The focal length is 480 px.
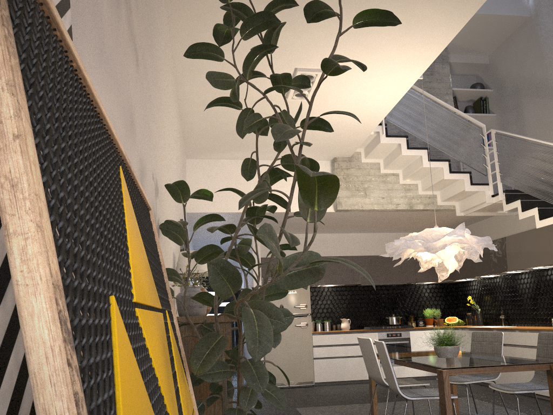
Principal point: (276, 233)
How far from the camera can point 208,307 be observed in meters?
4.16

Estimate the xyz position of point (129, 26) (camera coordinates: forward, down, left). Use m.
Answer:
(1.87, -0.81, 0.57)

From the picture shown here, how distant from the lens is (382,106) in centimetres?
561

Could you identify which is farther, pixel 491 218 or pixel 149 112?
pixel 491 218

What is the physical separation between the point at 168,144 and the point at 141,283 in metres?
2.88

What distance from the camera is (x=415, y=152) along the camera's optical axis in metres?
6.60

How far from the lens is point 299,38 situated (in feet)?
13.8

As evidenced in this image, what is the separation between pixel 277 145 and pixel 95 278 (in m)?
1.54

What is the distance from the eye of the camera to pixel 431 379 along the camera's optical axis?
8420 mm

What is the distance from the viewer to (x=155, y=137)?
277 cm

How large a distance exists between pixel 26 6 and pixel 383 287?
9029 mm

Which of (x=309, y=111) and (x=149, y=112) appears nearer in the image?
(x=309, y=111)

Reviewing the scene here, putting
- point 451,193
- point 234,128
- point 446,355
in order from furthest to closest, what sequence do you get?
point 451,193, point 234,128, point 446,355

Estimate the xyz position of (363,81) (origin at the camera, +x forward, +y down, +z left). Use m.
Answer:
(5.01, -1.59, -0.91)

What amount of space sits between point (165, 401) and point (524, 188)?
601 centimetres

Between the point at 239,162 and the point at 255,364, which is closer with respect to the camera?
the point at 255,364

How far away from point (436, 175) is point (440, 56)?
2344mm

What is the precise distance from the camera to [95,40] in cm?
127

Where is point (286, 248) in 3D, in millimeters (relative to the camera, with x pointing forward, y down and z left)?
(2723, 82, -57)

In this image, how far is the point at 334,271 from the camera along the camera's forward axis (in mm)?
8762

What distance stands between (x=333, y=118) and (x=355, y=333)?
4066mm

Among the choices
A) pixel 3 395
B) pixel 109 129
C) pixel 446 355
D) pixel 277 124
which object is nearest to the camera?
pixel 3 395

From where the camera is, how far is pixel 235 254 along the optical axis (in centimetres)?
257
